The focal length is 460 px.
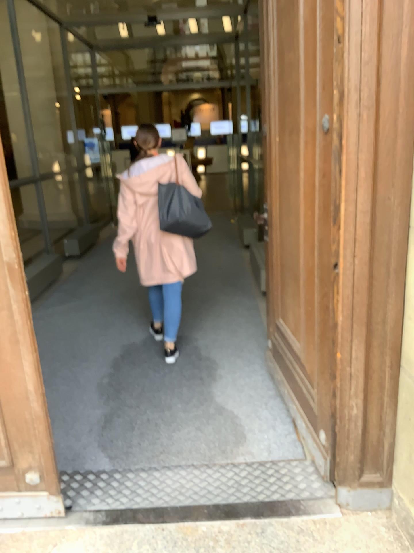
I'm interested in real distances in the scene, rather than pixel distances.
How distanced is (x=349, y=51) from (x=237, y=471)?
69.8 inches

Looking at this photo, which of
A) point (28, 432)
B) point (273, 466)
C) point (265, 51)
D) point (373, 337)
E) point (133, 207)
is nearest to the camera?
point (373, 337)

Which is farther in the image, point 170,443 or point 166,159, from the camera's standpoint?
point 166,159

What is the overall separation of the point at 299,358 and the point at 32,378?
3.93 ft

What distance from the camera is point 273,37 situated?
2.15m

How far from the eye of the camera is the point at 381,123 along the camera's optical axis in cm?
145

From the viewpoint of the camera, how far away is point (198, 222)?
2877 mm

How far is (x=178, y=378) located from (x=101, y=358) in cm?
68

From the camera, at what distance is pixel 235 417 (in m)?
2.59

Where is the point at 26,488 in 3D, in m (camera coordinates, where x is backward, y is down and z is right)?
(-1.86, 0.85, -0.73)

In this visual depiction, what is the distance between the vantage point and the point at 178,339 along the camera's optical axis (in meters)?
3.61

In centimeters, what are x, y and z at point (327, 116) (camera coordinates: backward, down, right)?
(-160, -55, 41)

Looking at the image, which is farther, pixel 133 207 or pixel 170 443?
pixel 133 207

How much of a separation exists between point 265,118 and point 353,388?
148 cm

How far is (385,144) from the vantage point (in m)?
1.47

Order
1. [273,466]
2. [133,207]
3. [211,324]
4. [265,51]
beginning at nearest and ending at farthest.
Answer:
1. [273,466]
2. [265,51]
3. [133,207]
4. [211,324]

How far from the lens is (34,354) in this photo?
1.69m

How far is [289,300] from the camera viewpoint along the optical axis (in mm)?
2324

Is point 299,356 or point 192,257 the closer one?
point 299,356

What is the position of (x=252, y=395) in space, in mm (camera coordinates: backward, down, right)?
(-2803, 726, 268)

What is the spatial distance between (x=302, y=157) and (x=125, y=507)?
162cm

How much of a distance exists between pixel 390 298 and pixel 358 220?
11.9 inches

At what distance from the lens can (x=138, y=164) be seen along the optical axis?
9.96 ft
